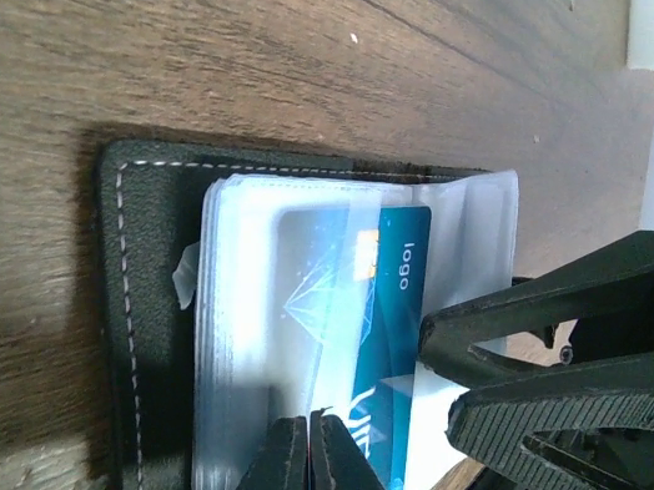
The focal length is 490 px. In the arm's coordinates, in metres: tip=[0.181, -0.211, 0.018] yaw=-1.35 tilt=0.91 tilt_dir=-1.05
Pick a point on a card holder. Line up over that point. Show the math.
Card holder: pixel (152, 182)
Spot straight below the gripper: (260, 423)
Gap right in the picture ~ -0.025 m
Gap up in the picture ~ 0.051 m
Picture right, in the arm's axes = (cos(yaw), sin(yaw)) = (cos(-1.35), sin(-1.35)) = (0.219, -0.976)
Picture up, in the arm's axes = (-sin(yaw), cos(yaw)) = (0.976, 0.219)
Move = gap right * picture right + gap up * picture up = -0.025 * (0.219, -0.976) + 0.051 * (0.976, 0.219) = (0.044, 0.036) m
Target = tip + move = (0.181, -0.211) + (0.044, 0.036) = (0.225, -0.175) m
Distance to move = sqrt(0.044**2 + 0.036**2) = 0.057 m
Lined up to begin with (within 0.02 m)? 0.057 >= 0.02, so no
